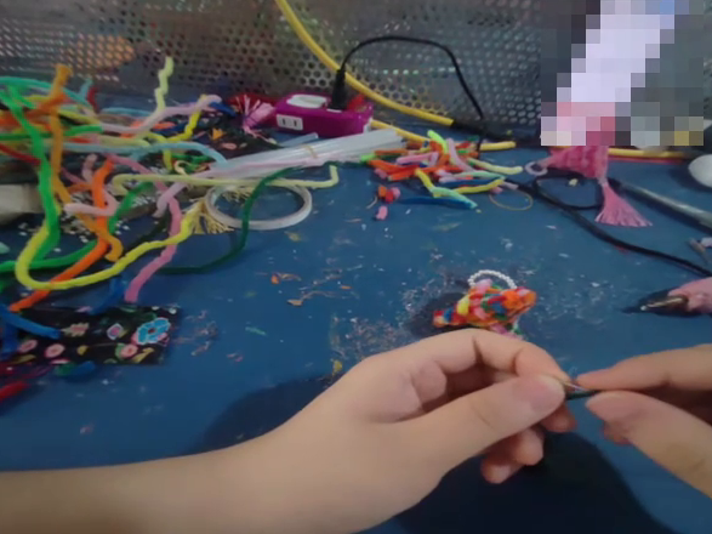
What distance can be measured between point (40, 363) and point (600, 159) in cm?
49.3

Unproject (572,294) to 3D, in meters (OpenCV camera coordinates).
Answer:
(0.155, 0.027, 0.270)

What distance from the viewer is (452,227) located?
12.90 inches

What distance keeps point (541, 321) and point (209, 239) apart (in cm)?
25.2

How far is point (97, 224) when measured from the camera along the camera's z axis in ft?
0.951

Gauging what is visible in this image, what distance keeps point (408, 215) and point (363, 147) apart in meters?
0.132

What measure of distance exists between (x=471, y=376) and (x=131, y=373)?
7.08 inches

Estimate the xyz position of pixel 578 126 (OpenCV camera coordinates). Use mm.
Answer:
(255, -209, 471)

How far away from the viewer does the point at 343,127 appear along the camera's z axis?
43.4cm

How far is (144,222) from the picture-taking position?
311 mm

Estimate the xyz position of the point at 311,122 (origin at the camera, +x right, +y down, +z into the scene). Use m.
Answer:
(-0.046, -0.196, 0.437)

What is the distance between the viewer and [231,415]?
18.6 cm

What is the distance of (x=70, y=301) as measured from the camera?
24.4 centimetres

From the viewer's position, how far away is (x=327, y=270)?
27.8cm

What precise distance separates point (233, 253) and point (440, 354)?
0.200 metres

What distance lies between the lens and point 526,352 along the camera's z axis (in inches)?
5.33

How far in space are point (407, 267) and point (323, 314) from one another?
0.082 meters

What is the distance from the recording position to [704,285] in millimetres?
253
